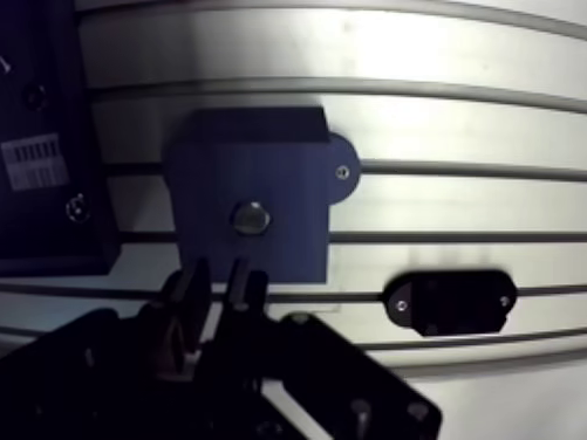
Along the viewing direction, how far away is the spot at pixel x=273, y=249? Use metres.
0.216 metres or so.
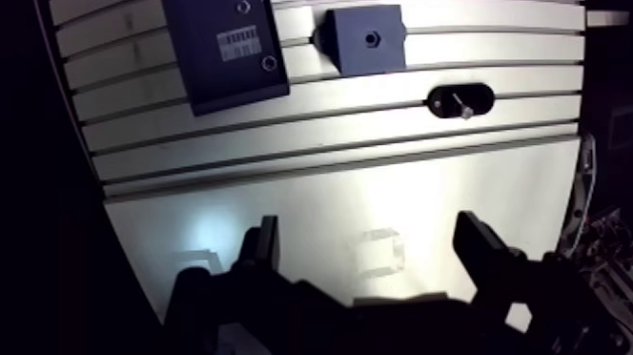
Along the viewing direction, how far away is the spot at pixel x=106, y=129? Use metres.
0.463 metres or so.
